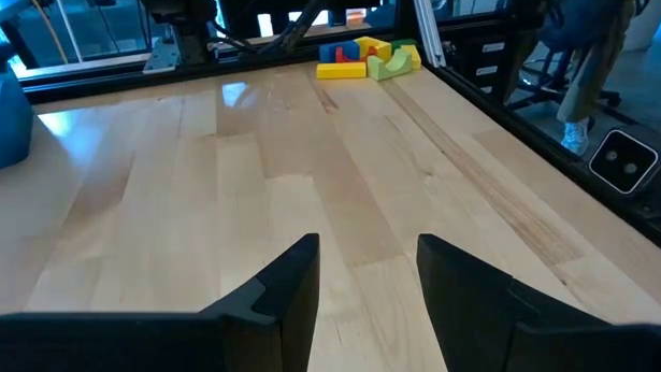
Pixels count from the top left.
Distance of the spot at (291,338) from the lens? Its depth is about 2.7 inches.
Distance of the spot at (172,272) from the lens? Its depth is about 10.6 inches.
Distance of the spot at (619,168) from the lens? Its depth is about 11.4 inches.
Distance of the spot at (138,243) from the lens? Its depth is about 11.6 inches.
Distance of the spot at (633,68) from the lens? Its depth is about 91.3 inches.
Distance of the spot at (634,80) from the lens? Its depth is about 86.4 inches.
